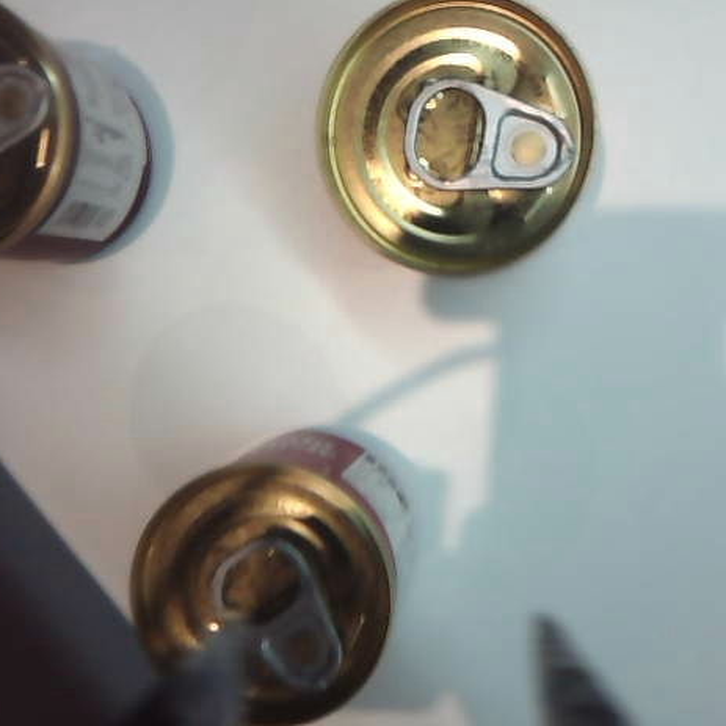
Question: How long is a straight line from the fingertips to the can located at (457, 110)?
[A] 9.6 centimetres
[B] 5.2 centimetres
Answer: A

